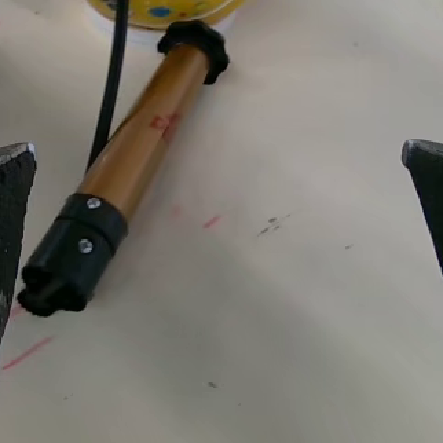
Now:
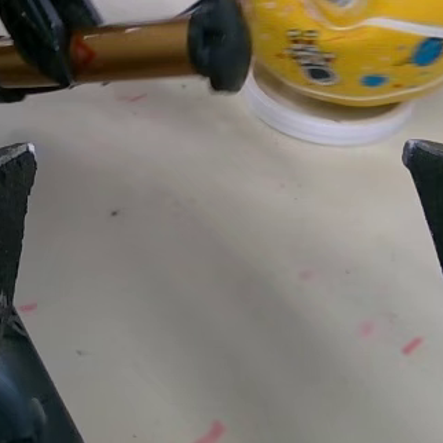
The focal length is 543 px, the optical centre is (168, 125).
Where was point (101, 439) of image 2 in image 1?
out of view
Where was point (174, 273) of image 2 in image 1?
hidden
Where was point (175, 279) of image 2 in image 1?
hidden
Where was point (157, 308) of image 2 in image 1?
out of view
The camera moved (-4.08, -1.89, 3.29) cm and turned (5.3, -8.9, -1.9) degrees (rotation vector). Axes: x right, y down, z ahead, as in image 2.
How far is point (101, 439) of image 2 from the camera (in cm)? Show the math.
Match in image 1: out of view, so can't triangulate
Depth ≈ 19.9 cm
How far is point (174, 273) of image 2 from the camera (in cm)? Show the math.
Match in image 1: hidden, so can't triangulate
Depth ≈ 25.4 cm
